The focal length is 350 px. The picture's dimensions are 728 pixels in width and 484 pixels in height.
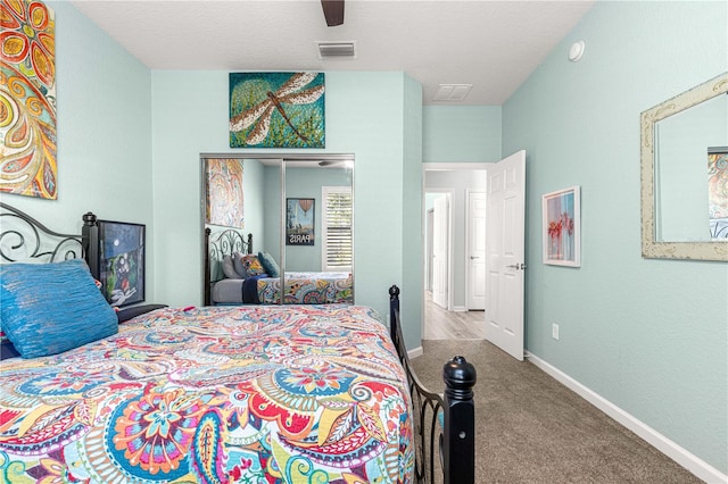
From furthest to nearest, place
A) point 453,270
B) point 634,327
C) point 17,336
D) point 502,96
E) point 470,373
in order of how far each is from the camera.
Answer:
point 453,270
point 502,96
point 634,327
point 17,336
point 470,373

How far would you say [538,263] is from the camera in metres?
3.40

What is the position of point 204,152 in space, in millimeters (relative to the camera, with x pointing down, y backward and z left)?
(-891, -3496, 1595)

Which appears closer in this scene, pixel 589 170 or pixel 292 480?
pixel 292 480

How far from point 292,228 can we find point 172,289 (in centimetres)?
134

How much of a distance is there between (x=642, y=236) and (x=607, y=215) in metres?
0.37

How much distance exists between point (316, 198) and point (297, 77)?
1.20 meters

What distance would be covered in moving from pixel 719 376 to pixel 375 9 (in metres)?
2.95

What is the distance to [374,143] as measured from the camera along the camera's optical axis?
3.50 m

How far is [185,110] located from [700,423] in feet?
14.5

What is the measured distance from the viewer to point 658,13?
78.3 inches

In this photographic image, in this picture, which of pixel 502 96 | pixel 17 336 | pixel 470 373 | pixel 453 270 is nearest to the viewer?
pixel 470 373

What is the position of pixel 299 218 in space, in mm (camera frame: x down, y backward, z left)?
(-237, -3568, 655)

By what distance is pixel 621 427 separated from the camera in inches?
86.4

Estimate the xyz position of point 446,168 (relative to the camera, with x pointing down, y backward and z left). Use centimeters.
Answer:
(-91, -432, -102)

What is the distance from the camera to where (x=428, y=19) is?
2668 mm

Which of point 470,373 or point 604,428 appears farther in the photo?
point 604,428

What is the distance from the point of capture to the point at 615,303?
2.33 metres

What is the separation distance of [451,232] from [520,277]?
2.80 meters

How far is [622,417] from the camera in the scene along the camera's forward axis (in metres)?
2.23

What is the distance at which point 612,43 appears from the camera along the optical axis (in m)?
2.36

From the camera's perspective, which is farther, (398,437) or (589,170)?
(589,170)

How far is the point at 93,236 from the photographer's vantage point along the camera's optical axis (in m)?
2.46
